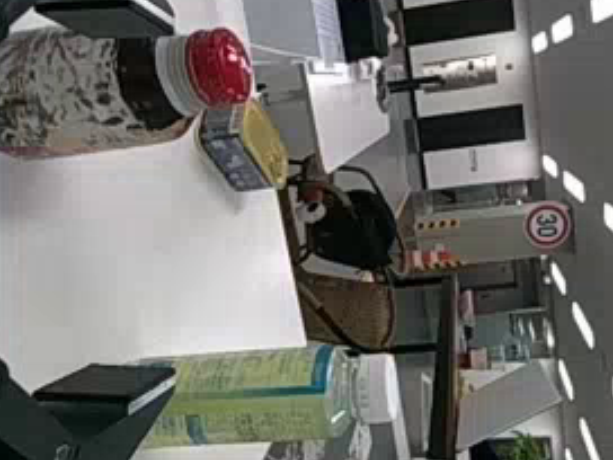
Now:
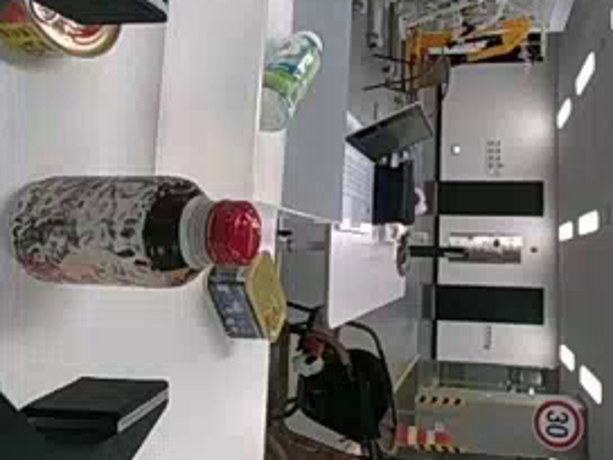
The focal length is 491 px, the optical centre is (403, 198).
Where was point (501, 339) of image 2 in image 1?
[486, 160]
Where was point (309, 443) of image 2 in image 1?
[329, 279]
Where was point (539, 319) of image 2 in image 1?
[521, 135]
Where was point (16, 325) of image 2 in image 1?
[16, 210]
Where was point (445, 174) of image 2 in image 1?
[407, 1]
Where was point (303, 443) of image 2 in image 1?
[323, 280]
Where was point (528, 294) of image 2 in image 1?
[508, 112]
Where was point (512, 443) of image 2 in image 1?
[507, 248]
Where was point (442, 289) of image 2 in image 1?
[424, 121]
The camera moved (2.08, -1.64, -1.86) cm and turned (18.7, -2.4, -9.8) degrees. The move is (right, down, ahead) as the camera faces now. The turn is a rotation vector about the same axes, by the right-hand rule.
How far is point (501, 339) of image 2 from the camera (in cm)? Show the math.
In image 1: (486, 160)
Lens distortion: small
With the camera's turn undone = (486, 160) rotated by (-18.7, 2.4, 9.8) degrees = (502, 340)
Disparity in x = 502 − 501 = 1 px, too small to triangulate
Depth by eye ≈ 753.9 cm
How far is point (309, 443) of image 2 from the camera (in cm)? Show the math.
In image 1: (329, 279)
Lens distortion: small
With the camera's turn undone = (329, 279) rotated by (-18.7, 2.4, 9.8) degrees = (314, 443)
Disparity in x = 314 − 309 = 5 px, too small to triangulate
Depth by eye ≈ 158.2 cm
